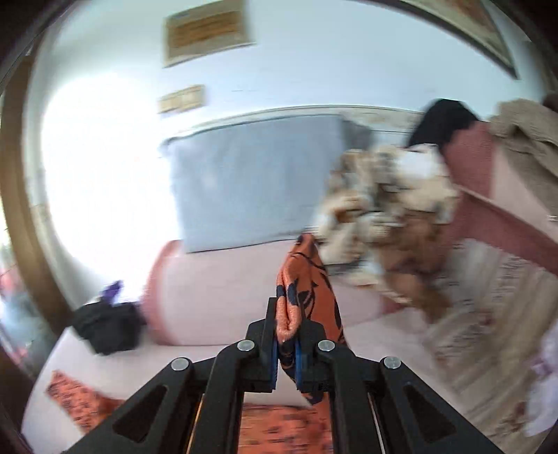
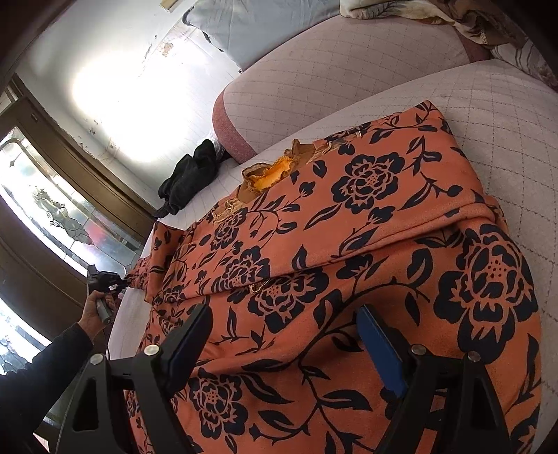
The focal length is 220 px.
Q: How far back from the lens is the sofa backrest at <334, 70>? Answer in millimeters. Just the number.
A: 330
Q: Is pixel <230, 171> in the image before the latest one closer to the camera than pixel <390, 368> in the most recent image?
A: No
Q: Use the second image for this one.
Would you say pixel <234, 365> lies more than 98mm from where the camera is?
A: Yes
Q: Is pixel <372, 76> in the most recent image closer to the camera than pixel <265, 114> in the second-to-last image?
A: Yes
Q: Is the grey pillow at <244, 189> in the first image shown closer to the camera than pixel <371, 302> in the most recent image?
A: No
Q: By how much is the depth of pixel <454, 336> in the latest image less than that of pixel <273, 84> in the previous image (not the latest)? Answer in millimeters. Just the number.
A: 460
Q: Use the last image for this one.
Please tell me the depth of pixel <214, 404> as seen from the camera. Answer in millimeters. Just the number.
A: 132
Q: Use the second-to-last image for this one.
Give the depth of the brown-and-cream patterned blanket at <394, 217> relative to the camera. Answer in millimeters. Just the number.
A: 502
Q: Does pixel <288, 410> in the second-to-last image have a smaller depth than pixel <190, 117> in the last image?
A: Yes
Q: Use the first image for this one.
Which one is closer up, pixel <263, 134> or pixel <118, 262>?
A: pixel <263, 134>
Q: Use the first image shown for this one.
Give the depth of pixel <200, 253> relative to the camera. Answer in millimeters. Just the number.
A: 601
